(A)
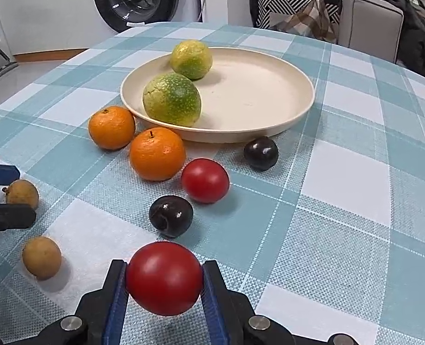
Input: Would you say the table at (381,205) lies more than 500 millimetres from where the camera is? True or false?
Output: false
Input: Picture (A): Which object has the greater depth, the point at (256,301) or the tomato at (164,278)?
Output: the point at (256,301)
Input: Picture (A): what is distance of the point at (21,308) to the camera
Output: 131 millimetres
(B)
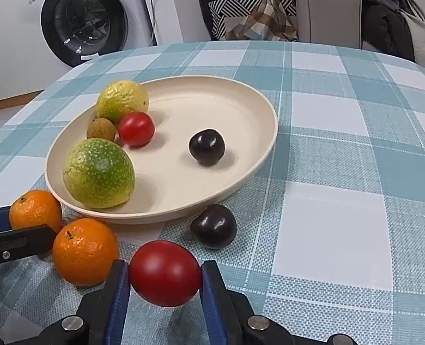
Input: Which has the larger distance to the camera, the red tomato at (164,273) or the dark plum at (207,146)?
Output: the dark plum
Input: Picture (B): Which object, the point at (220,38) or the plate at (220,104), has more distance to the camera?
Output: the point at (220,38)
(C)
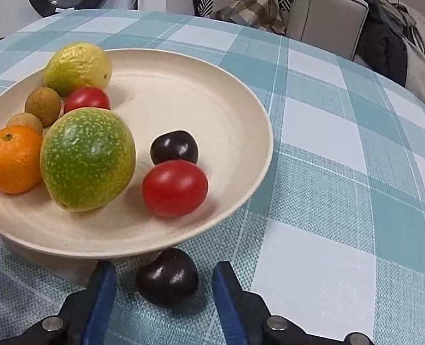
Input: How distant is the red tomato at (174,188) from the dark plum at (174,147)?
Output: 31 millimetres
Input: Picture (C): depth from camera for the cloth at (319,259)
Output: 146 millimetres
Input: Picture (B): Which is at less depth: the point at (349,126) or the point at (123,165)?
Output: the point at (123,165)
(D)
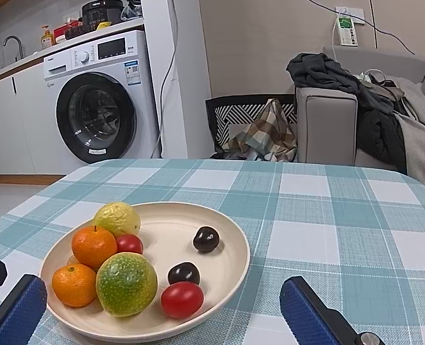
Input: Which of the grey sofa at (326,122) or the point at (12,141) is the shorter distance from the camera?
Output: the grey sofa at (326,122)
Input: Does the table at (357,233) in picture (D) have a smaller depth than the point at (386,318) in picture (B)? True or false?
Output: false
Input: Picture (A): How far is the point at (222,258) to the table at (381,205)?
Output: 135 millimetres
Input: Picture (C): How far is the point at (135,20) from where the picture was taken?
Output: 379 millimetres
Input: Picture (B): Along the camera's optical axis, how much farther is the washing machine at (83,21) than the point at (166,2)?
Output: 229 millimetres
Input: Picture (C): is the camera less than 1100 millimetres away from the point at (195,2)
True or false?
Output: false
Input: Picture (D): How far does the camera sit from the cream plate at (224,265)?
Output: 254 millimetres
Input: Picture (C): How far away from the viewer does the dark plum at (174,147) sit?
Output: 150 millimetres
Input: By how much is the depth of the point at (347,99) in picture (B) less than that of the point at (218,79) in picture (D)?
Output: 1397 millimetres
